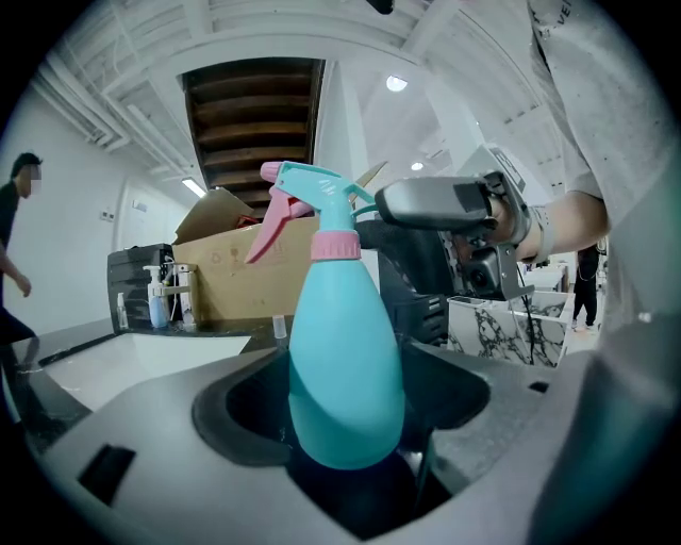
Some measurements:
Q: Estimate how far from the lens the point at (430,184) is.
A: About 7.9 centimeters
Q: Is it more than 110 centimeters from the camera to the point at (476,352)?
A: No
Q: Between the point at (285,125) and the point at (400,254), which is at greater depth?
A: The point at (285,125)
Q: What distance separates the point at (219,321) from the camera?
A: About 38.7 centimeters
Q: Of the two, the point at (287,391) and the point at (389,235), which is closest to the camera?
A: The point at (287,391)
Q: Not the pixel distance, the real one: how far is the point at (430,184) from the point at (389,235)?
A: About 7.0 centimeters
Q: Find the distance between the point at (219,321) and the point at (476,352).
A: About 88.1 centimeters
